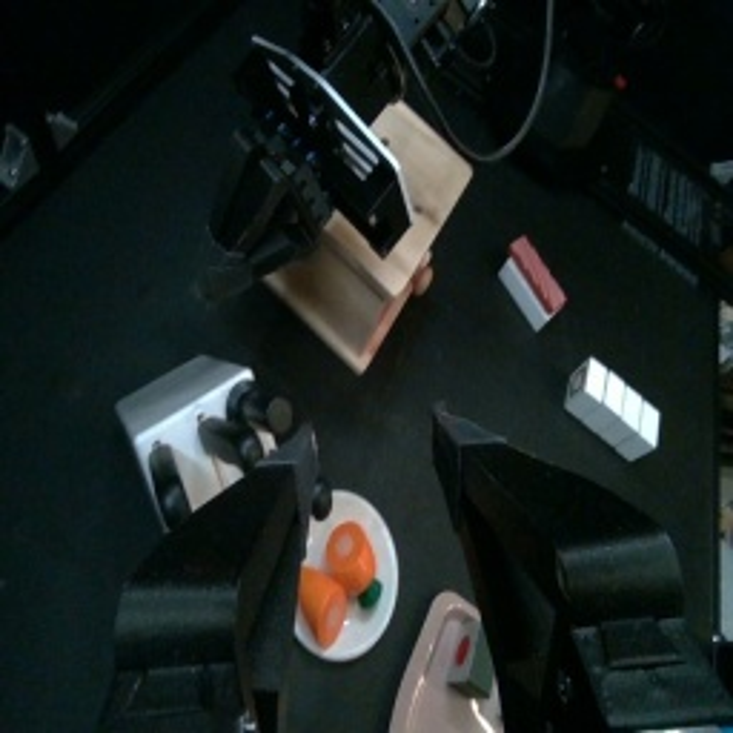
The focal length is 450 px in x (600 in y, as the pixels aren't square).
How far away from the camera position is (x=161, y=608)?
0.227 ft

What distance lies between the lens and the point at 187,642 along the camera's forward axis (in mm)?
68

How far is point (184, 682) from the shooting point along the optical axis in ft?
0.223

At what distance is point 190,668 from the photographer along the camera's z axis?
0.225 ft

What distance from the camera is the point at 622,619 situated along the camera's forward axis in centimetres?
7.2

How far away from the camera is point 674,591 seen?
0.072m
